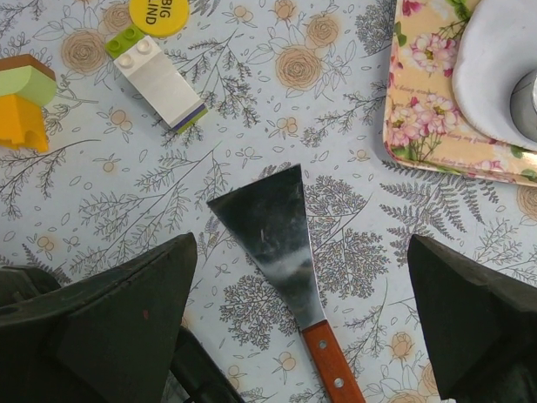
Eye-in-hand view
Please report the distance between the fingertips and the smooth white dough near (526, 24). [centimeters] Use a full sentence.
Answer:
From the end effector fingertips to the smooth white dough near (526, 24) it is 31.2 centimetres.
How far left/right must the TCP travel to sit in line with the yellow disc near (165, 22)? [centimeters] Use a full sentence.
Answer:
The TCP must translate sideways to align with the yellow disc near (165, 22), by 12.0 centimetres to the left.
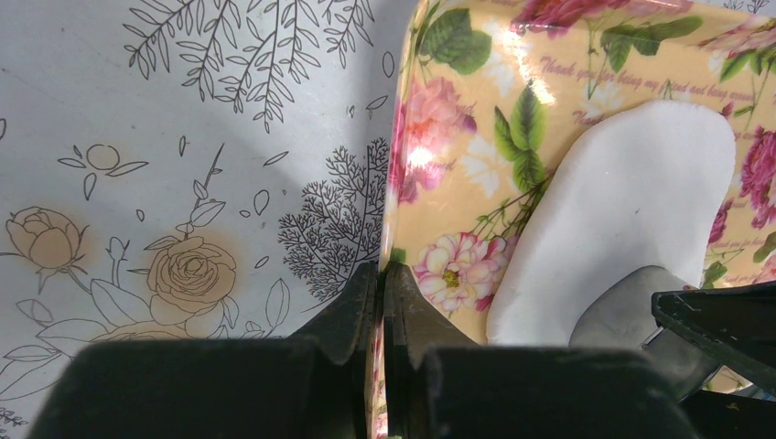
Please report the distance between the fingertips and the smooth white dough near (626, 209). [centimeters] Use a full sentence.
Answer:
From the end effector fingertips to the smooth white dough near (626, 209) it is 10.5 centimetres.
